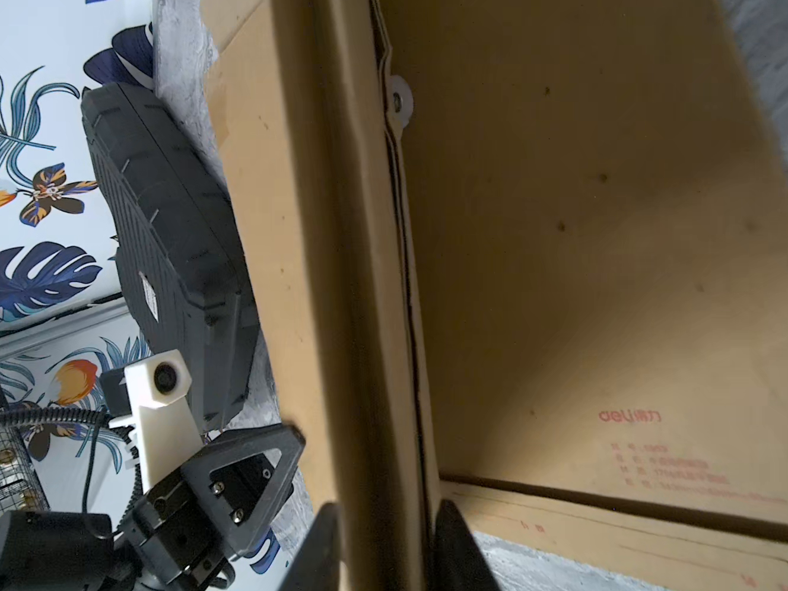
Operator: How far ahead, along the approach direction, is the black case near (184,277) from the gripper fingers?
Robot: Approx. 26.0 cm
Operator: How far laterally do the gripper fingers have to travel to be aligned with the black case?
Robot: Left: 18.5 cm
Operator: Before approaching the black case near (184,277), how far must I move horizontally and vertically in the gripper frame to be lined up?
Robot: Left: 18.5 cm / down: 5.5 cm
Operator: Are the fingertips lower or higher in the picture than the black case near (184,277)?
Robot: Lower
